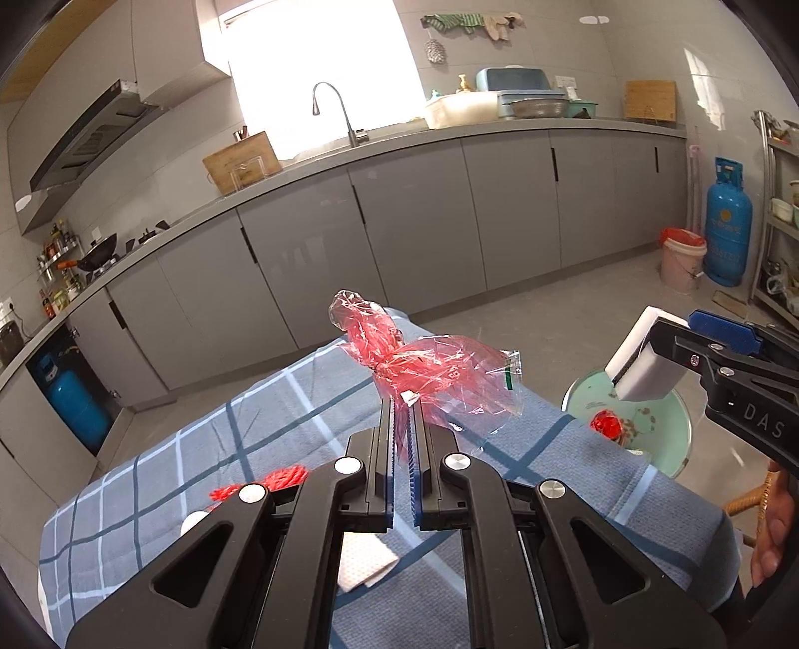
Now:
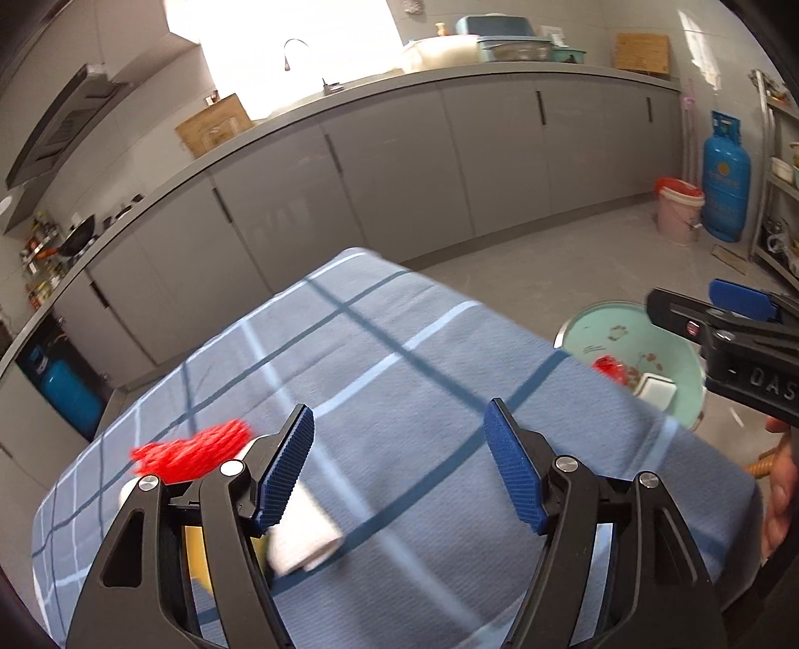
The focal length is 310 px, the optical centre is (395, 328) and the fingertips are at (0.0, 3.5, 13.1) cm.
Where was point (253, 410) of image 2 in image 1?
[308, 456]
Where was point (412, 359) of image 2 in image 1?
[449, 419]
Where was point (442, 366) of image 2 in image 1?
[474, 426]
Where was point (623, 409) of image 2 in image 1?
[613, 460]
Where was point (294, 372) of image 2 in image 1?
[345, 426]
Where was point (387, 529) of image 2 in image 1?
[434, 552]
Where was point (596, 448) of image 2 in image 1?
[591, 490]
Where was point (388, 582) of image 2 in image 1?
[435, 591]
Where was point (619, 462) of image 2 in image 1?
[607, 501]
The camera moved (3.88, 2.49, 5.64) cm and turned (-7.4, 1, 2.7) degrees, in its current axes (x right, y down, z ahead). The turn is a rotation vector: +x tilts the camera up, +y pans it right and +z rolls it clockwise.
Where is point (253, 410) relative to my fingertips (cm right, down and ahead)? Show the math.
In image 1: (308, 456)
Lens distortion: too large to triangulate
Estimated depth ≈ 25.7 cm
Right of the camera ≈ -13.1 cm
Down from the camera ≈ 7.6 cm
From the fingertips = (right, down, depth) - fingertips = (-13.1, 7.6, 25.7) - (0.0, 3.5, 13.1) = (-13.1, 4.1, 12.6) cm
If I closed now, would that point be between the fingertips? no
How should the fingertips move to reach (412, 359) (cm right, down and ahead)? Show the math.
In image 1: (449, 419)
Lens distortion: too large to triangulate
Estimated depth ≈ 25.4 cm
Right of the camera = (x - centre x) × depth / focal length = (412 - 395) × 25.4 / 310 = 1.4 cm
Down from the camera = (y - centre y) × depth / focal length = (359 - 328) × 25.4 / 310 = 2.5 cm
From the fingertips = (right, down, depth) - fingertips = (1.4, 2.5, 25.4) - (0.0, 3.5, 13.1) = (1.4, -1.0, 12.3) cm
If I closed now, would that point be between the fingertips? no
